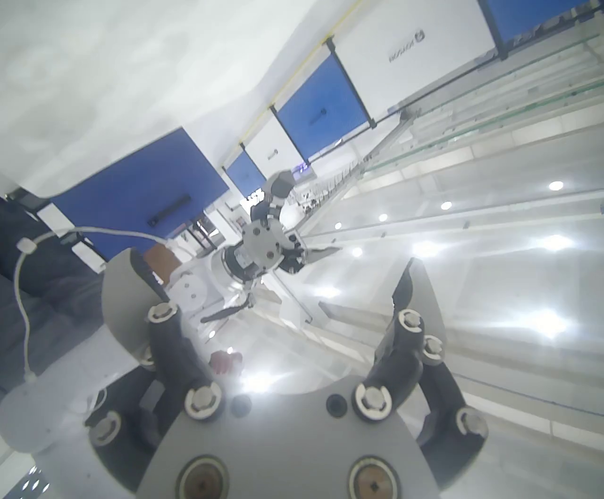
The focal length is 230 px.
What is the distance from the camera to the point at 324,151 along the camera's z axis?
3.60 meters

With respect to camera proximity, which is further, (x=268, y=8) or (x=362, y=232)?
(x=362, y=232)

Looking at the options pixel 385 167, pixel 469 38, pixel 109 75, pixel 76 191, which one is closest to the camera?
pixel 109 75

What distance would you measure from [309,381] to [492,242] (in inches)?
187.53

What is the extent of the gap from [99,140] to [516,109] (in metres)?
4.81

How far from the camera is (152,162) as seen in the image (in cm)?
60.8

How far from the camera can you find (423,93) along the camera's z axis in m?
2.48

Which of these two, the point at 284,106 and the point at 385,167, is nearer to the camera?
the point at 284,106

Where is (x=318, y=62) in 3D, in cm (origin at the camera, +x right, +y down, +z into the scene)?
(32.0, -234.6, 274.2)

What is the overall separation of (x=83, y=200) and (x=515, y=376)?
5312 mm

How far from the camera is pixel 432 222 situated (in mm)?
4360

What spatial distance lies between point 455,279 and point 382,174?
2.85 metres

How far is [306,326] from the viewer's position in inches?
237.65

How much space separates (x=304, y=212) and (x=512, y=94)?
573.0 cm

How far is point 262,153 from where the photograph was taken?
4.36m

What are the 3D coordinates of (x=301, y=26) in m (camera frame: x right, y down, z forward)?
(0.077, -2.019, 1.937)

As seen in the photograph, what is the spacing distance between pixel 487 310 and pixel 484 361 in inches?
34.06

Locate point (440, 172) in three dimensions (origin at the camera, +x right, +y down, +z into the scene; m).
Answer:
(2.914, -1.522, 4.370)

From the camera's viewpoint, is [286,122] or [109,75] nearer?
[109,75]

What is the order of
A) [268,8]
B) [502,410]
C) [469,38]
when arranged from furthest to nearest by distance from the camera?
[502,410]
[469,38]
[268,8]

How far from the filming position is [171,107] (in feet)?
1.46

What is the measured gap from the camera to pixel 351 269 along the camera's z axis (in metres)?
5.98

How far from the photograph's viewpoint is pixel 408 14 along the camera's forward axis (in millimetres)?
2003
